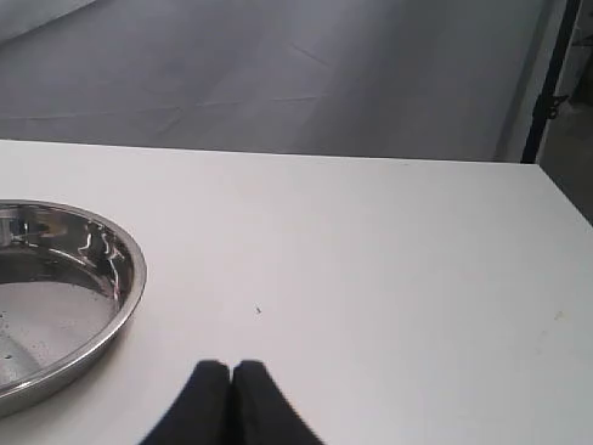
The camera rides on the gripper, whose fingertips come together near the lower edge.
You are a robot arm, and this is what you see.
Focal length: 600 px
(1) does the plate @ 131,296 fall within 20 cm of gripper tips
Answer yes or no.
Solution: No
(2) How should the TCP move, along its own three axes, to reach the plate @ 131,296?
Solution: 5.6 cm to the left, then 7.6 cm down, then 24.8 cm forward
